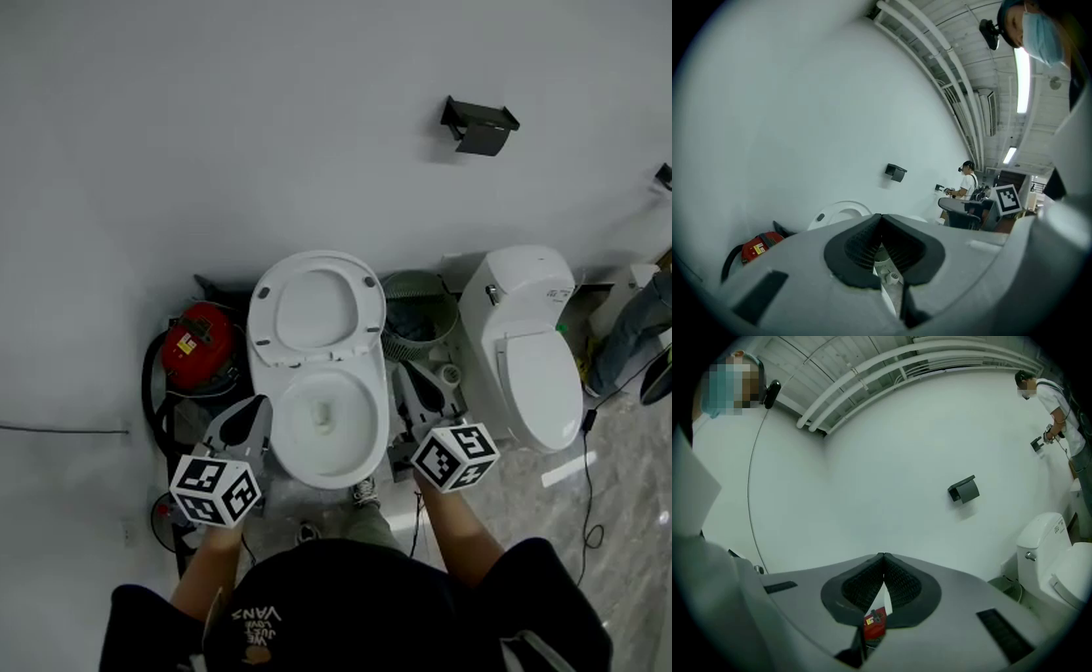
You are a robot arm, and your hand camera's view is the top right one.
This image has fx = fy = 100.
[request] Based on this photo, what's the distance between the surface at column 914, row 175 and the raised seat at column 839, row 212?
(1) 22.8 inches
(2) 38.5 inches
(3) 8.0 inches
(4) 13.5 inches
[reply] (2) 38.5 inches
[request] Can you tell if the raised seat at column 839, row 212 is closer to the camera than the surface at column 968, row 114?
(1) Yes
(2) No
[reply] (1) Yes
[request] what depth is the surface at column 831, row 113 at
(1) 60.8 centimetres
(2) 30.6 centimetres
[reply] (1) 60.8 centimetres
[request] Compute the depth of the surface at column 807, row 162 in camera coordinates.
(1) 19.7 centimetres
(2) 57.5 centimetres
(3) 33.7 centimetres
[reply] (2) 57.5 centimetres
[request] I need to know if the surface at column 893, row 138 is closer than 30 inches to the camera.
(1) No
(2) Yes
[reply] (1) No
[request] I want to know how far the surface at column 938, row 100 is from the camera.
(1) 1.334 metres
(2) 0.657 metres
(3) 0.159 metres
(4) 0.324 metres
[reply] (1) 1.334 metres
